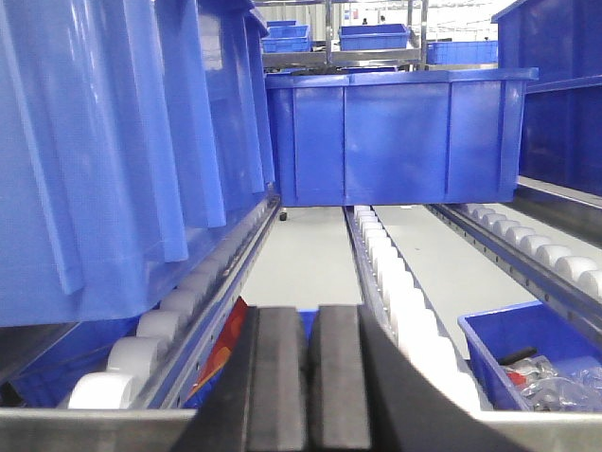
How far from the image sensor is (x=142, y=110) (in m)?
0.22

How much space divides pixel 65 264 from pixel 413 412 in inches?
7.26

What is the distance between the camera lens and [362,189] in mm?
638

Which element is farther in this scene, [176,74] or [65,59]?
[176,74]

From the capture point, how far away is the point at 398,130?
611 mm

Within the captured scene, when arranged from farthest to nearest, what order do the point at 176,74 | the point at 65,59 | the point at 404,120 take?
the point at 404,120 > the point at 176,74 > the point at 65,59

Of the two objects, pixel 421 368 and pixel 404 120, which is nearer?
pixel 421 368

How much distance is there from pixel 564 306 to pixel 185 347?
0.30m

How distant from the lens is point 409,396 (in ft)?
0.25

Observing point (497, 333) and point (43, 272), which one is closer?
point (43, 272)

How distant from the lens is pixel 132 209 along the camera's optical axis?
217 mm

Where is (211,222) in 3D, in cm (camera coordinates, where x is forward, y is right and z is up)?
(30.3, -5.8, 0.3)

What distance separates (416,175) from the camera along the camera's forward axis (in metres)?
0.63

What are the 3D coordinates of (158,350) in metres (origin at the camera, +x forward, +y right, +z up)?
(0.266, -0.080, -0.069)

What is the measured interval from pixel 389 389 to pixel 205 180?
23.6cm

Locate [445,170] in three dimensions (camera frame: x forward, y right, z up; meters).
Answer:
(0.622, 0.192, 0.075)

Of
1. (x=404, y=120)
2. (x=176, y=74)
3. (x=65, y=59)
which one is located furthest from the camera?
(x=404, y=120)

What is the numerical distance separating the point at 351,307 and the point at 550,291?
0.35 m

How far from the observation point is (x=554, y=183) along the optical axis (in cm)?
74.3

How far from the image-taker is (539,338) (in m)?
1.19

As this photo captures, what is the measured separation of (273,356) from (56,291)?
0.17 meters

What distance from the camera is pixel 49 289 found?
0.22m

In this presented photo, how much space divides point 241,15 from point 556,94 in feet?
1.65
